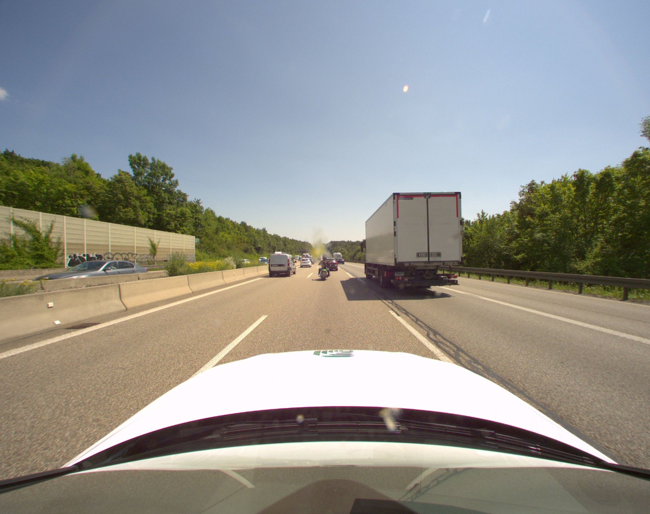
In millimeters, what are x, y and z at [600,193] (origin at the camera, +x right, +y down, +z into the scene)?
(18785, -4275, 16372)

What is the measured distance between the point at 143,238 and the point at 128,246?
3.13 m

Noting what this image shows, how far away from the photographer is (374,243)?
43.9ft

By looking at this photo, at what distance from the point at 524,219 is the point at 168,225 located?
54.1 m

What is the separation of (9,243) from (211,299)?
2433 centimetres

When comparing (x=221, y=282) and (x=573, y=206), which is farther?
(x=573, y=206)

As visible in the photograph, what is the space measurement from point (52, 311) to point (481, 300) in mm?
11579

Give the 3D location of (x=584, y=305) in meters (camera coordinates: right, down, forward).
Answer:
(7.64, 1.40, 7.07)

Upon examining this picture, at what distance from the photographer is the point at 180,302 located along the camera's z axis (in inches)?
357

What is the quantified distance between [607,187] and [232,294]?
2442 centimetres

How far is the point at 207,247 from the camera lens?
72237 millimetres

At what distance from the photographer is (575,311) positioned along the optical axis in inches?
251

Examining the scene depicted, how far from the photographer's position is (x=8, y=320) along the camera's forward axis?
4.93 m

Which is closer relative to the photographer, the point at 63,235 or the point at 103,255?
the point at 63,235

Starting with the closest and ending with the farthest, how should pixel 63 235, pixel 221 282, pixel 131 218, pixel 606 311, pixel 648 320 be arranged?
pixel 648 320 → pixel 606 311 → pixel 221 282 → pixel 63 235 → pixel 131 218

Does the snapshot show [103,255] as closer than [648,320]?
No

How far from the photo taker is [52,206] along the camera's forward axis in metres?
33.3

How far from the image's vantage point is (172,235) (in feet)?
139

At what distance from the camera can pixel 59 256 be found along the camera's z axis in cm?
2447

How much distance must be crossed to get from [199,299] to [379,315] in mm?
6948

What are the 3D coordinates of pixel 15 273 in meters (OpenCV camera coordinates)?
(-23.75, 1.24, 19.47)

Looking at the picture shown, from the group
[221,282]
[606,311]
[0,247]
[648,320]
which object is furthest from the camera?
[0,247]

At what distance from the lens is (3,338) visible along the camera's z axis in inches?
185
